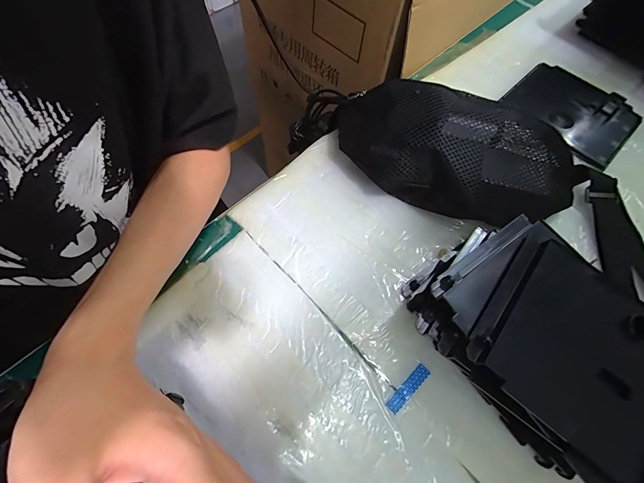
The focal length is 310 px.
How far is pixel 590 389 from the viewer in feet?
0.707

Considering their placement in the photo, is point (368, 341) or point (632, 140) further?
point (632, 140)

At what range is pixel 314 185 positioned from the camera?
0.378 metres

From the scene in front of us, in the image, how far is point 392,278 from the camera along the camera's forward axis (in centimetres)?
32.5

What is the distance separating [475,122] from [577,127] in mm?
232

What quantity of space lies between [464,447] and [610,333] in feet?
0.468

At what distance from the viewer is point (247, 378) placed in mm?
284

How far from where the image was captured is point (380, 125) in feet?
1.049

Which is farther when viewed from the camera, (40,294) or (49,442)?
(40,294)

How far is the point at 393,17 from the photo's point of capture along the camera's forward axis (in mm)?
425

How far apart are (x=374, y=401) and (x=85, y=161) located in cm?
29.0

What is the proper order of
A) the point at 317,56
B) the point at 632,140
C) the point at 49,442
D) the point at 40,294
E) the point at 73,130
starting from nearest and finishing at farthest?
the point at 49,442 → the point at 73,130 → the point at 40,294 → the point at 632,140 → the point at 317,56

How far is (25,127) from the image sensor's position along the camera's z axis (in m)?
0.182

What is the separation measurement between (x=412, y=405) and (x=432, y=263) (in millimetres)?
138

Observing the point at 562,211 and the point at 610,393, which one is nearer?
the point at 610,393

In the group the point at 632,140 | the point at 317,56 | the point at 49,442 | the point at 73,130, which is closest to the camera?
the point at 49,442

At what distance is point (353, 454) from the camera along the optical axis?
260mm

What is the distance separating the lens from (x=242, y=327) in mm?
301

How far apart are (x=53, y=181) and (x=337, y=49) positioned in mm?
466

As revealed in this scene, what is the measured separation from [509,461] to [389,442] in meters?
0.099

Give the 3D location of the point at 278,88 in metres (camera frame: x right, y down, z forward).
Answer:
(-0.100, -0.348, 0.716)

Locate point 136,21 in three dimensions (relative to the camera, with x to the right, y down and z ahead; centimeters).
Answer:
(-11.3, -13.4, 19.1)

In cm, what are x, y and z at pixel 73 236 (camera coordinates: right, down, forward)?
(-18.7, -0.3, 23.7)
